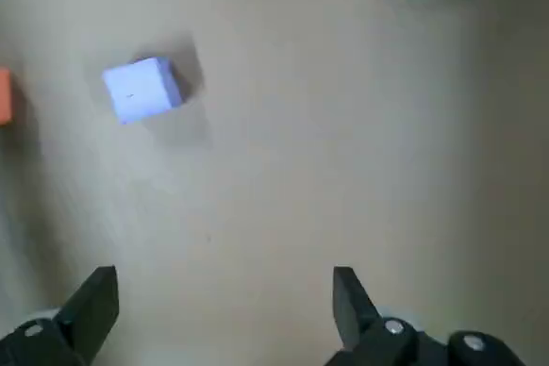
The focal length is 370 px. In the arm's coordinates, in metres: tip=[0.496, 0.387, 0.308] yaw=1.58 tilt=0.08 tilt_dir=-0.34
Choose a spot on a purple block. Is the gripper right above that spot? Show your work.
Purple block: at (143, 87)
Going straight down, the gripper lands at: (249, 137)
Error right in the picture ≈ -0.106 m
Error up in the picture ≈ 0.067 m
Picture right, in the arm's axes = (cos(yaw), sin(yaw)) = (cos(1.58), sin(1.58)) = (-0.009, 1.000)
Picture up, in the arm's axes = (-sin(yaw), cos(yaw)) = (-1.000, -0.009)
Move = error right × picture right + error up × picture up = -0.106 × (-0.009, 1.000) + 0.067 × (-1.000, -0.009) = (-0.066, -0.107) m
Target = tip + move = (0.496, 0.387) + (-0.066, -0.107) = (0.430, 0.280) m
Distance to move = √((-0.066)² + (-0.107)²) = 0.126 m
Lined up (within 0.02 m)? 0.126 ≥ 0.02, so no
